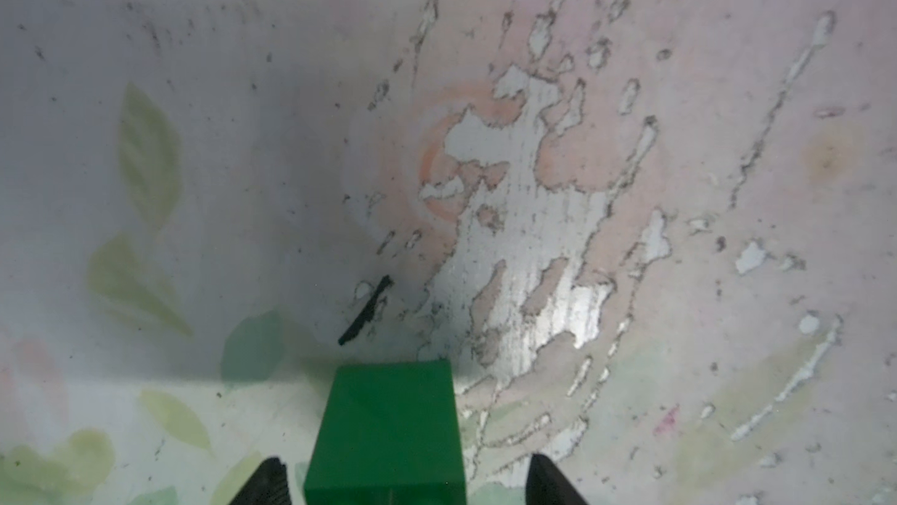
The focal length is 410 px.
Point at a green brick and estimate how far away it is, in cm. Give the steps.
Position in the image: (383, 486)
Edge pixels: (307, 473), (462, 465)
Size in the image = √((462 − 307)² + (473 − 465)²) = 155 px
Physical size ≈ 3.0 cm
Distance from the camera = focal length × physical size ÷ size in the image = 410 × 3.0 ÷ 155 = 7.9 cm
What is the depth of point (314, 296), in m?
0.109
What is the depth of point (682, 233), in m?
0.102
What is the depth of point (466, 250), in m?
0.105
